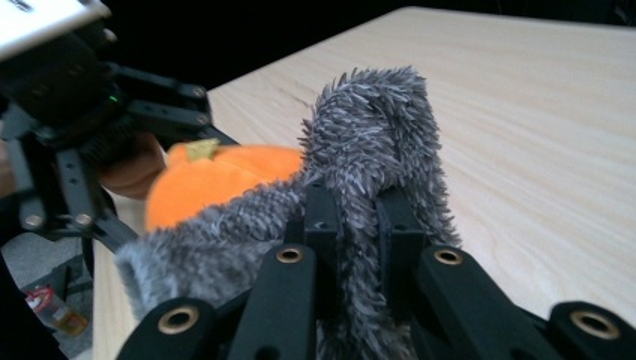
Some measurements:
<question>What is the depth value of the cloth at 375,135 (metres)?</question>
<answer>0.094 m</answer>
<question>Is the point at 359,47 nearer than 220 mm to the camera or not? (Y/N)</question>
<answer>N</answer>
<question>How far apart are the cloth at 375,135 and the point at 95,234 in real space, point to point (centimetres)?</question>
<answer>15.1 cm</answer>
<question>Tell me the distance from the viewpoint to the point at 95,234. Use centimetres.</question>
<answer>16.2 cm</answer>
